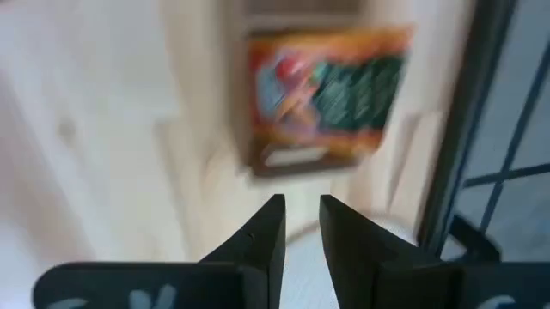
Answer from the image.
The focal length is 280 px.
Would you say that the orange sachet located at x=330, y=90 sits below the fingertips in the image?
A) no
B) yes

A

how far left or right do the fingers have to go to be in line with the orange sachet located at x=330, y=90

2 centimeters right.

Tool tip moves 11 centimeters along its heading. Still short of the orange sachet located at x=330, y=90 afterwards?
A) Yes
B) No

B

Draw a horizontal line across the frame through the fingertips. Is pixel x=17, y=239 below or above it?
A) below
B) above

A

